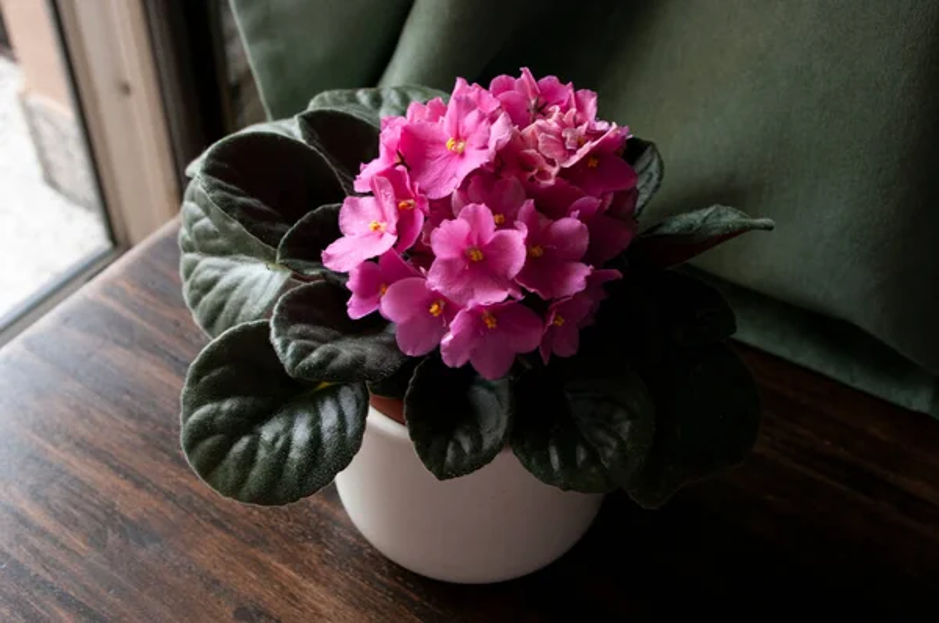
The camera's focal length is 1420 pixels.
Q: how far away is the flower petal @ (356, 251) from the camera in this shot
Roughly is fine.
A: 58 cm.
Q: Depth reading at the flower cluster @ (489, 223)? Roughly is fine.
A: 56 cm.
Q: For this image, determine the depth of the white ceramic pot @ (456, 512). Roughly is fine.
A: 66 cm.
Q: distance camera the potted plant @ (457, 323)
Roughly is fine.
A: 57 cm.
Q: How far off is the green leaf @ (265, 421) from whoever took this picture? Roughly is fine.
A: 60 cm.
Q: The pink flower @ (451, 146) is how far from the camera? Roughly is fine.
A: 58 cm.
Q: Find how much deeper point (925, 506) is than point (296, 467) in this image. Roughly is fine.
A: 19 cm.
